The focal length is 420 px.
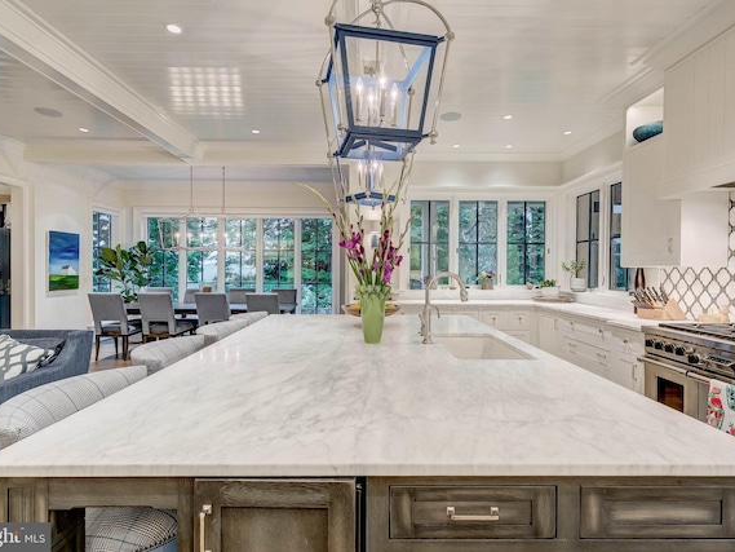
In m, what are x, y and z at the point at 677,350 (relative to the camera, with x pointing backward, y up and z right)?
(-2.48, -0.45, 1.87)

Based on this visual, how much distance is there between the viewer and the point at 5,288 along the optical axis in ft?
20.8

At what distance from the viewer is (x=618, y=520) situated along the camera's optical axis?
0.81 meters

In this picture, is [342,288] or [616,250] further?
[342,288]

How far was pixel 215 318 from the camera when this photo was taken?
5437mm

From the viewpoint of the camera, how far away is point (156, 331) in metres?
5.60

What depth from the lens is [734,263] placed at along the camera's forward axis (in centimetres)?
273

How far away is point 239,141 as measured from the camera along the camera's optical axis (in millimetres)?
5216

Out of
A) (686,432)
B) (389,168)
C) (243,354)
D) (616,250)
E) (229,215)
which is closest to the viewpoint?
(686,432)

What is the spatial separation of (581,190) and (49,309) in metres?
7.33

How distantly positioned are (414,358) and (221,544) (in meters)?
0.99

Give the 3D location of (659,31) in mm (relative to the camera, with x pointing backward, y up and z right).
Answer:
(-2673, 1587, 1898)

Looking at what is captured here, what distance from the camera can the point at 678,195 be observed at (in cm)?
282

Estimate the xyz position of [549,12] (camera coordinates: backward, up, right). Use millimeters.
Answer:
(-2460, 1569, 1085)

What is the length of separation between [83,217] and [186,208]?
165 cm

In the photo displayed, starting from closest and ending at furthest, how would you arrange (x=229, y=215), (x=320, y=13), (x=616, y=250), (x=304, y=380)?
(x=304, y=380) < (x=320, y=13) < (x=616, y=250) < (x=229, y=215)

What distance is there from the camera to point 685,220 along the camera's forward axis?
9.23ft

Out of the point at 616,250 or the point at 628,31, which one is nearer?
the point at 628,31

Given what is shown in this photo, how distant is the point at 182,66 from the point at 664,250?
386 cm

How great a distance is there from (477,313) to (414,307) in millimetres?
760

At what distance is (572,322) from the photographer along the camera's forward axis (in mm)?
4071

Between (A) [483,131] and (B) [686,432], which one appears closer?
(B) [686,432]

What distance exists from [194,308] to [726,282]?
5.78 m
